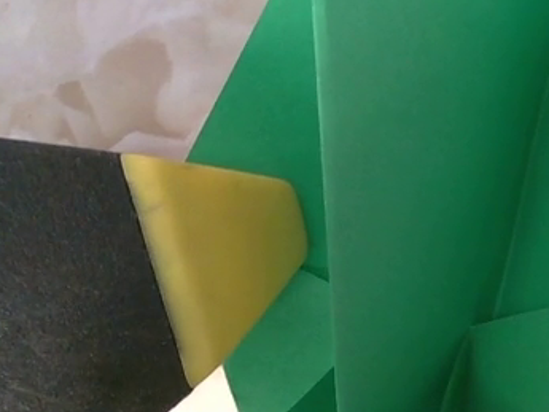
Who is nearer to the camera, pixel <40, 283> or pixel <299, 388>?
pixel <40, 283>

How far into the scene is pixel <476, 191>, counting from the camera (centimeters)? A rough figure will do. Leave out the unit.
10

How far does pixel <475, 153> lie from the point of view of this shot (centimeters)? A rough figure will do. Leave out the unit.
10

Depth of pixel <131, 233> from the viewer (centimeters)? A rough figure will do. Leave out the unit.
9

